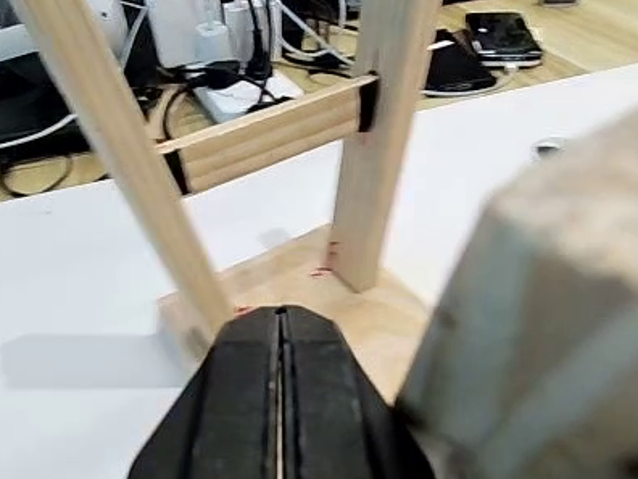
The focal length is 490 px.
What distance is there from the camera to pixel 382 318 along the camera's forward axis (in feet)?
0.96

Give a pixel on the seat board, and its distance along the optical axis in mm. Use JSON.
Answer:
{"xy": [302, 270], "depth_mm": 325}

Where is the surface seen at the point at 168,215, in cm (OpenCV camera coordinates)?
(-6.6, -1.1, 21.3)

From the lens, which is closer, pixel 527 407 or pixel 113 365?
pixel 527 407

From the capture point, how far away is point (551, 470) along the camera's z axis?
2.23 inches

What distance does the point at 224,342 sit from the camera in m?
0.08

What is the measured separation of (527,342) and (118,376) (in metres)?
0.28

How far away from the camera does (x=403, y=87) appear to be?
0.25 meters

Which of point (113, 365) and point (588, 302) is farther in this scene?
point (113, 365)

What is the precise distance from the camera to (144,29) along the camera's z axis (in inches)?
23.34

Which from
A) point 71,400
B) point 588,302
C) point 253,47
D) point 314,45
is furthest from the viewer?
point 314,45

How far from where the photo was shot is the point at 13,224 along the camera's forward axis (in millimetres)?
398

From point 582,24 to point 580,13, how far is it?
0.05m

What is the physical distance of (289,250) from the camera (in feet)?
1.11

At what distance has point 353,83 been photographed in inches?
9.83

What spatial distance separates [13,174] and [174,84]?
21.8 cm

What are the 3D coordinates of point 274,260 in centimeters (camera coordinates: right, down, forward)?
(-3.1, 1.4, 33.3)

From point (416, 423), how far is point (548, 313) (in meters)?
0.03
